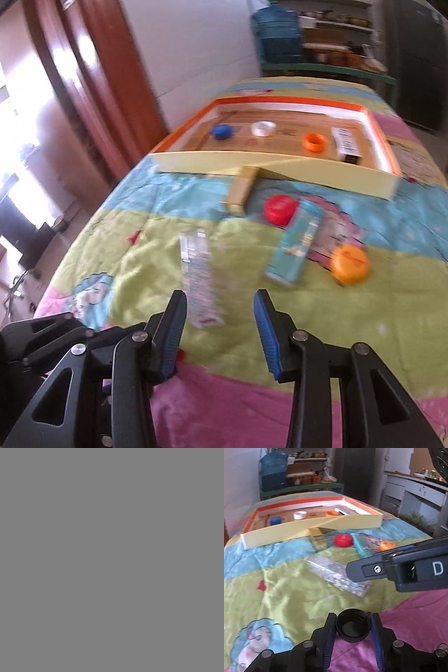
Depth check: is the spot at [361, 664] in front of the small black plastic bottle cap near [353, 625] from the camera's point of view? Return a boolean.
=> true
i need the depth for the shallow orange-rimmed cardboard tray near [311, 524]
=> 257 mm
what is distance of the quilt near [284, 597] to the camera
=> 144 mm
How far does the camera sit from the spot at [332, 617]?
=> 107 mm
What's the camera's distance to the spot at [405, 610]?
=> 130 mm
